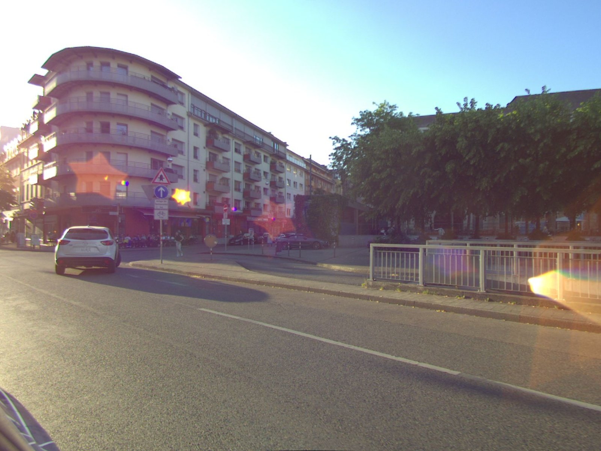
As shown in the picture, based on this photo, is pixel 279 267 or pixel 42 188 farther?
pixel 42 188

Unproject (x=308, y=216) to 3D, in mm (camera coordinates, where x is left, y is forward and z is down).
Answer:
(-782, 36315, -844)

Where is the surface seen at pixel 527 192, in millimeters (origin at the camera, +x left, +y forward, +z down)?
(-10029, 16175, -1422)

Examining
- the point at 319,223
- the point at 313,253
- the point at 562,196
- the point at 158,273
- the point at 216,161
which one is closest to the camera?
the point at 158,273

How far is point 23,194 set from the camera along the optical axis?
52.9 meters

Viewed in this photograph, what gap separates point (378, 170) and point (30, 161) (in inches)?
1961

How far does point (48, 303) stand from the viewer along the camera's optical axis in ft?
25.8

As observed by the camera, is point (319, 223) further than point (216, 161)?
No

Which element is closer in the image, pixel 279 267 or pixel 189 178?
pixel 279 267

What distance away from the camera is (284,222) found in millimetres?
71823

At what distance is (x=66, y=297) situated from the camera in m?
8.55

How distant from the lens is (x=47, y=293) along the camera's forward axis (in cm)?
916

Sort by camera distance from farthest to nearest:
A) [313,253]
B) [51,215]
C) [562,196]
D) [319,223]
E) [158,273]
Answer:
[51,215] > [319,223] > [313,253] > [562,196] > [158,273]

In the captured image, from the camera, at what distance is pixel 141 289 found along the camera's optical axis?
33.0ft

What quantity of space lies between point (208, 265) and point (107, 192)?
24065 millimetres

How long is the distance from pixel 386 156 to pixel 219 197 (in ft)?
119

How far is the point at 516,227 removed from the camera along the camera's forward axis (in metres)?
59.1

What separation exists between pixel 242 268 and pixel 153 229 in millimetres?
36168

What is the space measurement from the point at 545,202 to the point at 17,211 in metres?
64.0

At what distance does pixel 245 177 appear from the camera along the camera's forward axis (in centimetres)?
5805

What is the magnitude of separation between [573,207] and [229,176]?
1758 inches

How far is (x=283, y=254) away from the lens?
88.3ft

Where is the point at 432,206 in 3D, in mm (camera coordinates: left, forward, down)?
(-6608, 18497, -903)
